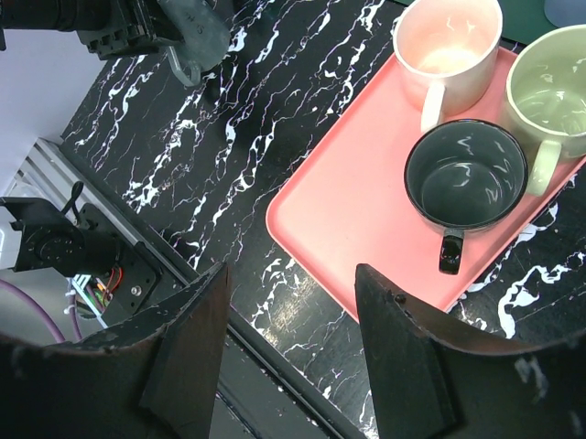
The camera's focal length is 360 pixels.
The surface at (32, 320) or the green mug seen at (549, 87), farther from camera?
surface at (32, 320)

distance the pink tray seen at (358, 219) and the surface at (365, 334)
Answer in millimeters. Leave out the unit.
274

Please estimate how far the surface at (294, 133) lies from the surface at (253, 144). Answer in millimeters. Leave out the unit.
58

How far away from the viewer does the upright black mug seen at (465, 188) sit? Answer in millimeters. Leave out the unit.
348

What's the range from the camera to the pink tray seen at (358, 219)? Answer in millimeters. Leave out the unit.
393

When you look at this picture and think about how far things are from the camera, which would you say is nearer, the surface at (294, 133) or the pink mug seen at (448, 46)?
pink mug seen at (448, 46)

